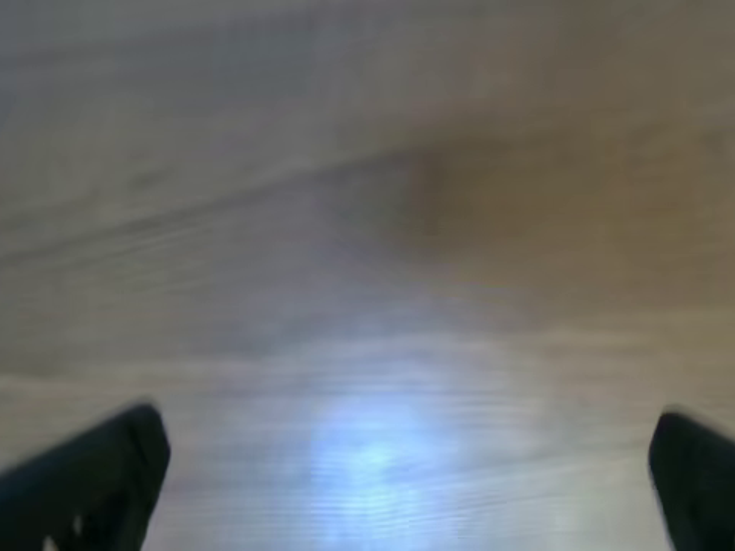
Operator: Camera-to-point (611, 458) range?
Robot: It's roughly 11.5 inches from the lens.
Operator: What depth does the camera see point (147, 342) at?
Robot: Looks like 13.2 inches.
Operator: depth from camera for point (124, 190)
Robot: Approximately 13.6 inches.
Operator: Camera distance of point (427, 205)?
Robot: Point (427, 205) sits about 12.5 inches away.
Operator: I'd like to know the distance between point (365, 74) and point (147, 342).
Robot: I'd say 8.8 inches.
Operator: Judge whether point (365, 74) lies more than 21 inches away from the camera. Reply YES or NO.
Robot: NO
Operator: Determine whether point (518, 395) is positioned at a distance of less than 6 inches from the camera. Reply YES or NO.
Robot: NO
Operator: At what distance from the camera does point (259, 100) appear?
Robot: Maybe 13.3 inches.
